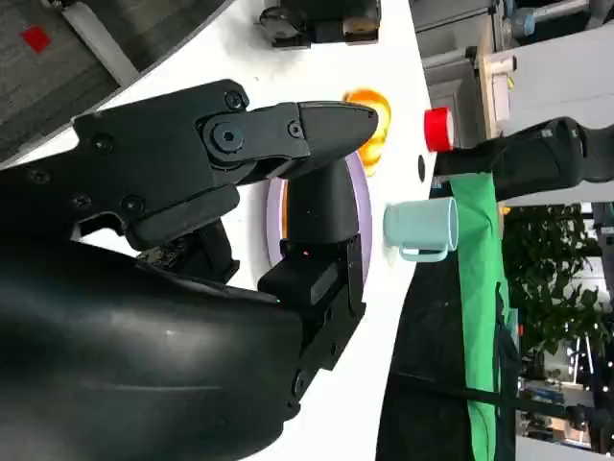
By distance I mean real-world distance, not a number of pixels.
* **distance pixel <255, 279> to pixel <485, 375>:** 764 mm.
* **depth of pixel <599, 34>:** 1595 mm.
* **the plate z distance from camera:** 432 mm.
